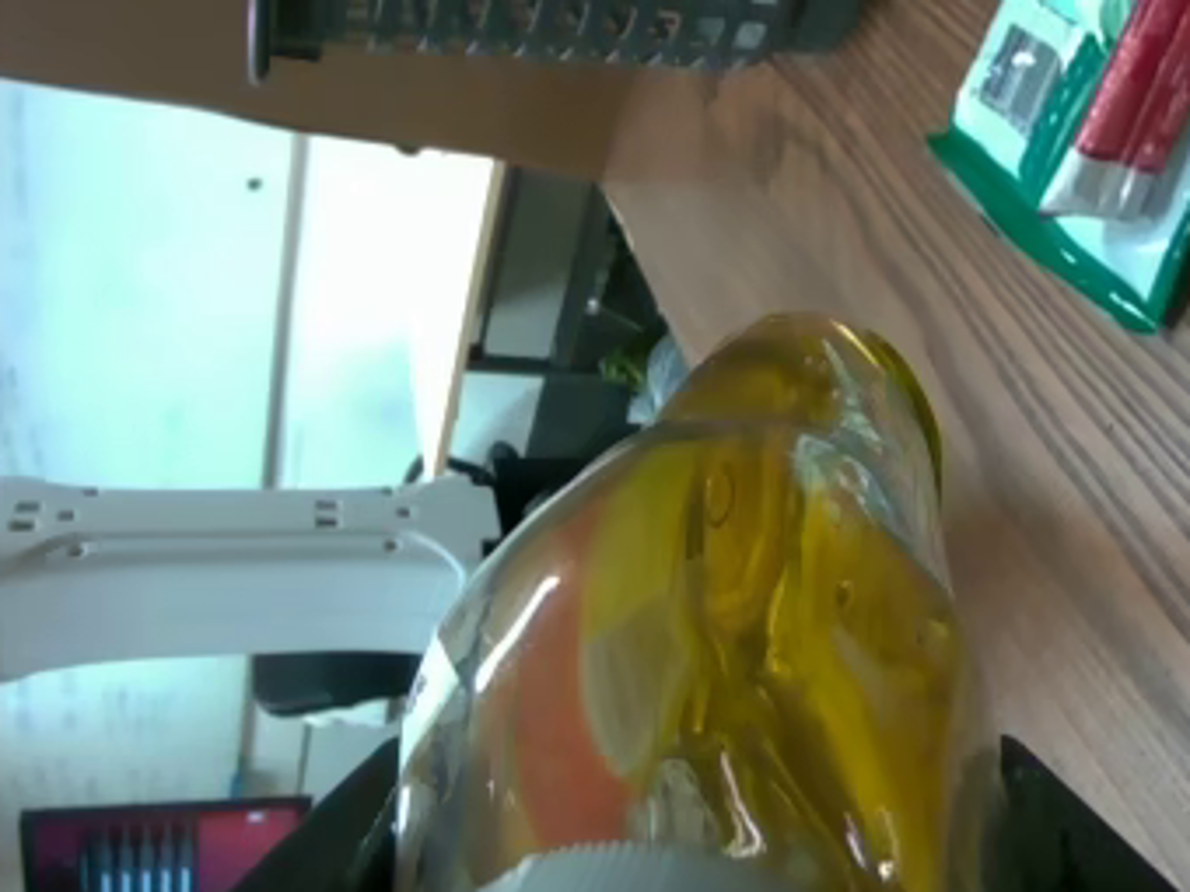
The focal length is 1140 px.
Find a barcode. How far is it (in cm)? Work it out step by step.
Location: (1023, 64)
Endpoints: (1000, 115), (1037, 40)
Apparent span = √((1037 - 1000)² + (115 - 40)²) = 84 px
Real span ≈ 2.9 cm
Distance = focal length × real span / apparent span = 1140 × 2.9 / 84 = 39.4 cm
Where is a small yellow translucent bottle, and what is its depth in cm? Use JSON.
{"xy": [698, 687], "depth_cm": 7.7}
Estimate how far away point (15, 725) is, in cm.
325.3
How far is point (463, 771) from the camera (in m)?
0.077
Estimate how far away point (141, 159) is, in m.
2.386
